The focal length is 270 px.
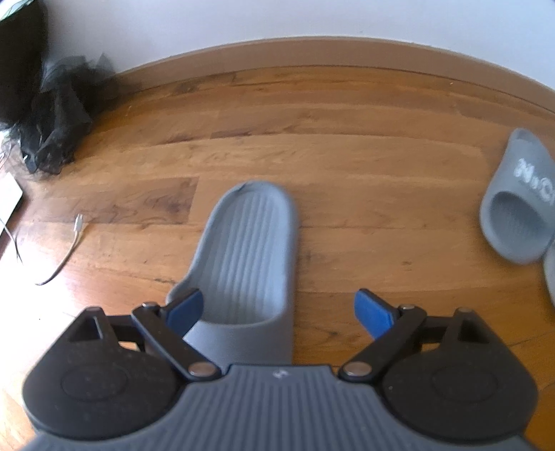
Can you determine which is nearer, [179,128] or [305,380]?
[305,380]

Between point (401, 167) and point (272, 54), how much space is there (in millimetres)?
328

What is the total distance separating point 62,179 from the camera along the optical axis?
1.328 ft

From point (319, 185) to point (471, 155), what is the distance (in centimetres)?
24.2

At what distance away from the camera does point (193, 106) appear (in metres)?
0.414

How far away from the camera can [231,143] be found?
361 millimetres

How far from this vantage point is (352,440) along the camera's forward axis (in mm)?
36

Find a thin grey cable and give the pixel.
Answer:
(69,253)

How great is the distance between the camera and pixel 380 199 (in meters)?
0.291

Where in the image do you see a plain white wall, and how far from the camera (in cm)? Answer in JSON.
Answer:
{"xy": [280, 15], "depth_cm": 38.6}

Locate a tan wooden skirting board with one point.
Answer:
(315, 51)

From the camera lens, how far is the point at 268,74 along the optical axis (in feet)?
1.417

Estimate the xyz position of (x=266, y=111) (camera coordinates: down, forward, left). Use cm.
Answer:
(-17.6, 38.2, 1.7)

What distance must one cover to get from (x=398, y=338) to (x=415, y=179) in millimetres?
279

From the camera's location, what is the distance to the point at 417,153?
313mm

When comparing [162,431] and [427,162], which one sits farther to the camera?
[427,162]

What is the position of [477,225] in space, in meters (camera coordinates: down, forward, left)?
(-0.002, 0.255, -0.242)

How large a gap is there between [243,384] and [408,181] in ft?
1.020

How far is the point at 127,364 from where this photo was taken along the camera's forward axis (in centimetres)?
5.4

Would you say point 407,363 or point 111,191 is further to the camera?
point 111,191
